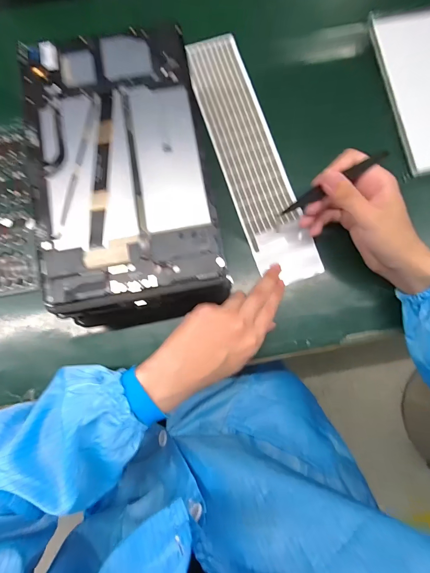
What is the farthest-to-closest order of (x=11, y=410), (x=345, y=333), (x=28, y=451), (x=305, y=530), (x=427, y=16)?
(x=427, y=16) > (x=345, y=333) > (x=11, y=410) > (x=28, y=451) > (x=305, y=530)

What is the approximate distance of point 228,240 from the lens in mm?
353

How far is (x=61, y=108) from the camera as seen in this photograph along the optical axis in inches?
10.51

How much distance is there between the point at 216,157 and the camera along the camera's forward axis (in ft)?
1.191

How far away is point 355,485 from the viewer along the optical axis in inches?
16.20

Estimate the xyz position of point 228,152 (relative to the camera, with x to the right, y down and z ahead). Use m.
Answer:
(0.017, -0.161, 0.364)

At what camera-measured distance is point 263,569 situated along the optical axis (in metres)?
0.226

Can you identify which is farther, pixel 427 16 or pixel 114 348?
pixel 427 16

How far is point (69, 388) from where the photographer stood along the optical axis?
26.4 cm

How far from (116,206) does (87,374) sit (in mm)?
156

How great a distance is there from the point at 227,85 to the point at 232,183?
12.9 centimetres

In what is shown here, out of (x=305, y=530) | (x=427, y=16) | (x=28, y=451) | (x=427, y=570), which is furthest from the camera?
(x=427, y=16)

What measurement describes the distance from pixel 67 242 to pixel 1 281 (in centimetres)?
15.6

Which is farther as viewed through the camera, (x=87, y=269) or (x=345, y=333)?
(x=345, y=333)

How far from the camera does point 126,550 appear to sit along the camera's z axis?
0.229 meters

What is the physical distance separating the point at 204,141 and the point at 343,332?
27.5 centimetres

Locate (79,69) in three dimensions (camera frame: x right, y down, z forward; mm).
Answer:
(-122, -195, 272)

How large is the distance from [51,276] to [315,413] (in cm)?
43.5

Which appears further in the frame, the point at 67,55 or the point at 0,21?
the point at 0,21

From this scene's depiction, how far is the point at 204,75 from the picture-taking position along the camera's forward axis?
1.239 feet

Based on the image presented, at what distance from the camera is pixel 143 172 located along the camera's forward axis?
0.851ft

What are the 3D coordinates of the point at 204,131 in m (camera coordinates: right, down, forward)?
(-0.012, -0.188, 0.367)

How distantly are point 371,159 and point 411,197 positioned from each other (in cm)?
16.3
